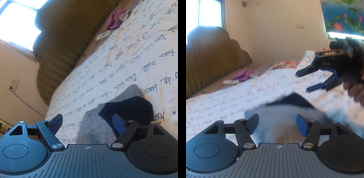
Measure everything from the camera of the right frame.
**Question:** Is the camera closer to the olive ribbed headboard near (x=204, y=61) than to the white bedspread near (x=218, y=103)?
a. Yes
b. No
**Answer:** b. No

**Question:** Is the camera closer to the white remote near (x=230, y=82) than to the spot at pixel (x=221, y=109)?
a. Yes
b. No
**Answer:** b. No

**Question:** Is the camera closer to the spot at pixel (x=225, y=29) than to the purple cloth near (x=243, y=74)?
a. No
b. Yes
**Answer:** a. No

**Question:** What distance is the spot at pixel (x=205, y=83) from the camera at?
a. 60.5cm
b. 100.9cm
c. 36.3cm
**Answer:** b. 100.9cm

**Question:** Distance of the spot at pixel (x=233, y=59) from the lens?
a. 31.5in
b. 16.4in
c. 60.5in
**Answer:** c. 60.5in

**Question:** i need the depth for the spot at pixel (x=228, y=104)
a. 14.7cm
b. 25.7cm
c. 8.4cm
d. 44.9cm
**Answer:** d. 44.9cm

